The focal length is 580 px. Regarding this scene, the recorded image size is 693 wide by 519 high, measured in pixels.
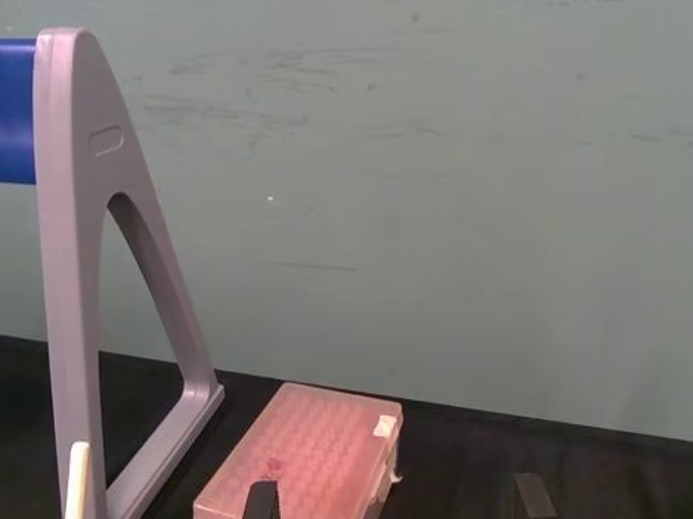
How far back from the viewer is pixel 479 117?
0.625 metres

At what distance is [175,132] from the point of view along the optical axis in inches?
28.74

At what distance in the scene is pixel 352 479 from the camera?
0.309 meters

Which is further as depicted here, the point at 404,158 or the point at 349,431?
the point at 404,158

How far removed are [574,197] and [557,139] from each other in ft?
0.218

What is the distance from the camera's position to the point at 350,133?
2.199 feet

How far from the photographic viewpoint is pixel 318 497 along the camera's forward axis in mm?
300

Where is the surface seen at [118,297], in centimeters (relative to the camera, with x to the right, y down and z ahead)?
(-33.5, 5.7, 86.3)

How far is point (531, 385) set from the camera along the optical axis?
0.739 m

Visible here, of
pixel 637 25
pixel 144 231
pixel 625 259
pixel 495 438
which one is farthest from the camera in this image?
pixel 625 259

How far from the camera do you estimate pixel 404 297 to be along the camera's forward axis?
736mm

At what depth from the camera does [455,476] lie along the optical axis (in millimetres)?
377

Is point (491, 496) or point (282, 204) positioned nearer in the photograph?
point (491, 496)

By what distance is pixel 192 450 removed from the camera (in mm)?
406

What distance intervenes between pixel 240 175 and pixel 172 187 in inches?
3.96

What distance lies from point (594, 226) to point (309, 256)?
0.342m

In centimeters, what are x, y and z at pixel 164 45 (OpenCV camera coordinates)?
(-20.9, -24.6, 68.8)

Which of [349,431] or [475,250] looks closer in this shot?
[349,431]

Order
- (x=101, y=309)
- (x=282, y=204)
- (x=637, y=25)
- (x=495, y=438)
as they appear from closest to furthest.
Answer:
(x=495, y=438) → (x=637, y=25) → (x=282, y=204) → (x=101, y=309)

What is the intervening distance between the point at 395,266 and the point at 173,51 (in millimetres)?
362

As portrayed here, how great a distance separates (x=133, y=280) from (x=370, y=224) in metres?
0.364

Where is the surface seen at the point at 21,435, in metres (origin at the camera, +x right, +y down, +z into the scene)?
(-0.239, 0.130, 0.425)

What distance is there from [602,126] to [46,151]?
52.0 centimetres
